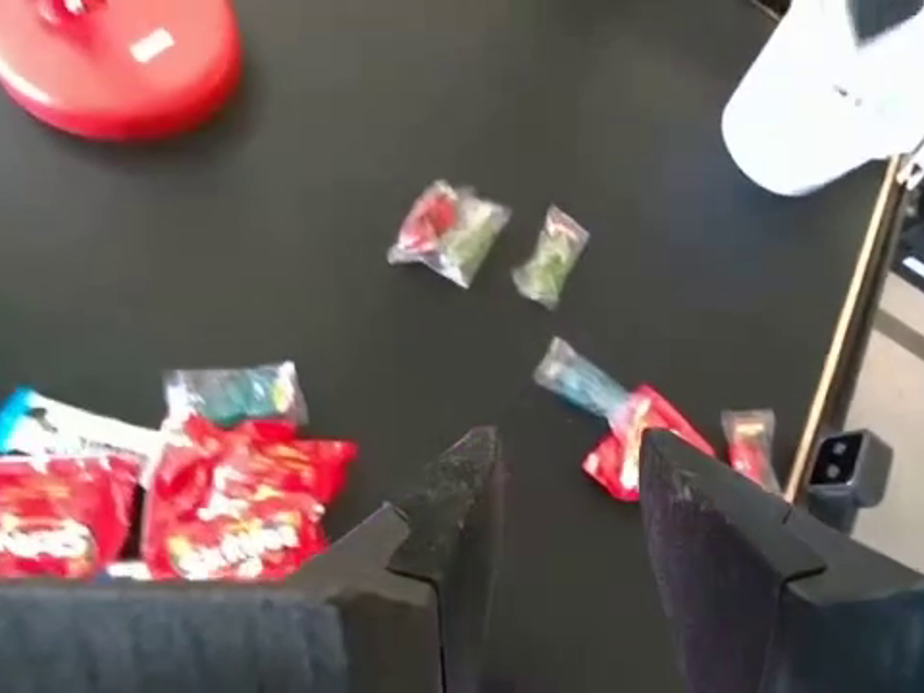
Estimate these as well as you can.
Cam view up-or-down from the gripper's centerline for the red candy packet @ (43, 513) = down
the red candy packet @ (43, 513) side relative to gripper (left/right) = left
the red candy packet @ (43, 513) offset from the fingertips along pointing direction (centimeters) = 17
